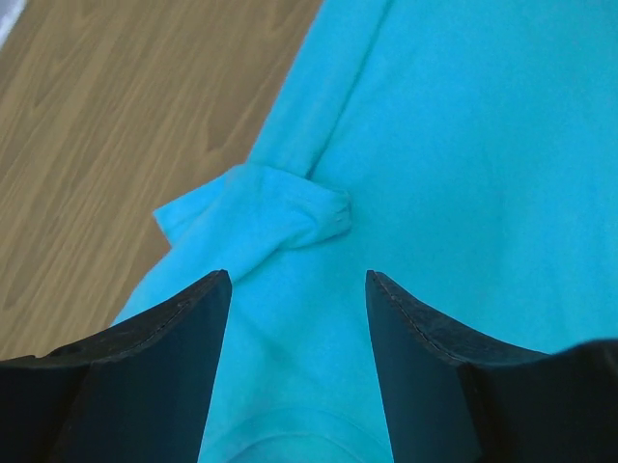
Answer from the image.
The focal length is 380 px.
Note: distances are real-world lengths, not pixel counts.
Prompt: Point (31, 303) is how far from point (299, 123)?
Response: 10.5 inches.

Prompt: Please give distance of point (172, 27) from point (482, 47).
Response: 9.7 inches.

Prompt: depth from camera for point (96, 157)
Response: 12.4 inches.

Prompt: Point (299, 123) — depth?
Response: 11.0 inches.

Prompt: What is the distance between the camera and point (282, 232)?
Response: 10.3 inches.

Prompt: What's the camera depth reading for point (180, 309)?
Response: 4.0 inches.

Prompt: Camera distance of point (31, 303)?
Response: 12.2 inches.

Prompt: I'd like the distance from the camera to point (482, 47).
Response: 10.4 inches.

